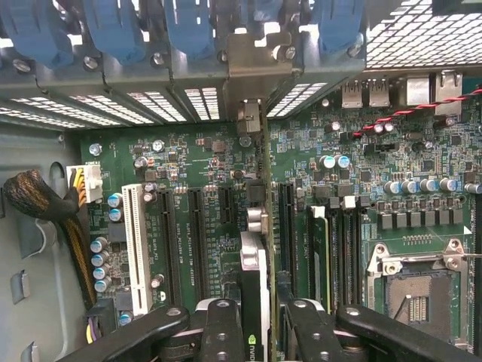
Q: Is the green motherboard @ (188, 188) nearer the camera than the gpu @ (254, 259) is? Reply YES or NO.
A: NO
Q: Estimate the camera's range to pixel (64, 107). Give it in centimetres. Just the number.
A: 12.2
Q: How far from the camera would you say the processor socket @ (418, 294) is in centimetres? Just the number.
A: 21.4
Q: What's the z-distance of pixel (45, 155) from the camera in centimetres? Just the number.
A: 17.0
